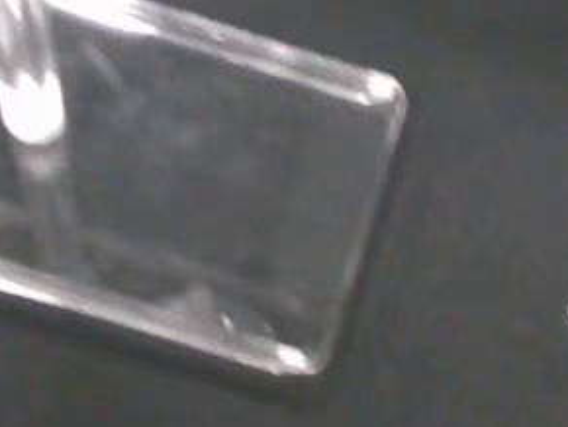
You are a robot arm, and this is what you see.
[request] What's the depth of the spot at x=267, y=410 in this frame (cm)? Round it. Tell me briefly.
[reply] 32 cm, roughly.
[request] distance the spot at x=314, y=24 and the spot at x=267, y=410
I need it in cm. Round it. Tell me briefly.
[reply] approx 12 cm
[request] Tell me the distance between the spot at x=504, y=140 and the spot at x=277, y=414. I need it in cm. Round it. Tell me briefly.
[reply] Roughly 11 cm.
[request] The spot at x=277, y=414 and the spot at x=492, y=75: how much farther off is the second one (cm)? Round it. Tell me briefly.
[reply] 5 cm.
